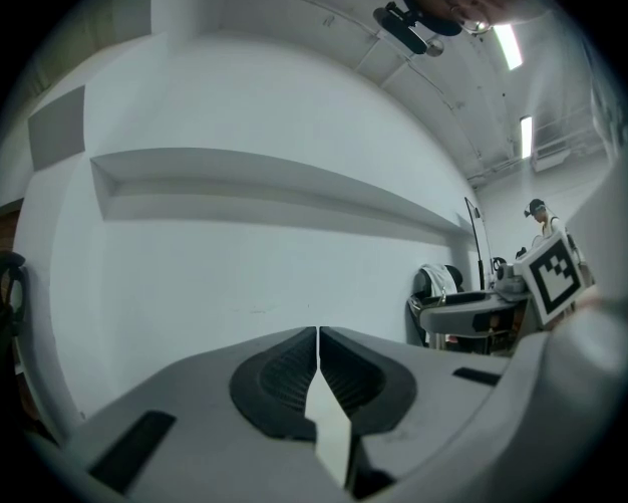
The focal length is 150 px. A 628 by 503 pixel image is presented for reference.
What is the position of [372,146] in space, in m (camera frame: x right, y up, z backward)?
(0.275, 0.493, -0.596)

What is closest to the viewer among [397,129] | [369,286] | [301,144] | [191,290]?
[191,290]

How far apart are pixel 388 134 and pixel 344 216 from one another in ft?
2.022

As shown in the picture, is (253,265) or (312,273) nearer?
(253,265)

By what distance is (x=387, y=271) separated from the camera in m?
0.736

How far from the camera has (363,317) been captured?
624mm

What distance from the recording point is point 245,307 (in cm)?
43.6

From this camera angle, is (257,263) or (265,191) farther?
(265,191)

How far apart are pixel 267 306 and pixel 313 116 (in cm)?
72.3

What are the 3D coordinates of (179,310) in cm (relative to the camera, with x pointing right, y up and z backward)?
(-40.1, -17.8, -34.6)

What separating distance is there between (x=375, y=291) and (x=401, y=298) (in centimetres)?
22.6

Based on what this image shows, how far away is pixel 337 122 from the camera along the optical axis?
525mm

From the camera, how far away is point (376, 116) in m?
0.697

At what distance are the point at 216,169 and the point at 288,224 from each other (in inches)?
12.12

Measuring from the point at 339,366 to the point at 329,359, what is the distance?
1.2cm

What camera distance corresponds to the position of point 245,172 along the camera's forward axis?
0.434 m

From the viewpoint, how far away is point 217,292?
0.408 metres

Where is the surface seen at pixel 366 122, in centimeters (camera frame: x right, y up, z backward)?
(27.6, 67.4, -62.6)

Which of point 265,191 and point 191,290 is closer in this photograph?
point 191,290

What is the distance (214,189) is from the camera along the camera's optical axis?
445 mm

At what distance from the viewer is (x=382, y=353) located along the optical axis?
0.209ft

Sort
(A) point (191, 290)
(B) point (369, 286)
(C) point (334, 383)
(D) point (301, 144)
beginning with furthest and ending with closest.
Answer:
(B) point (369, 286) → (D) point (301, 144) → (A) point (191, 290) → (C) point (334, 383)

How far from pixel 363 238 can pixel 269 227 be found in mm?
433
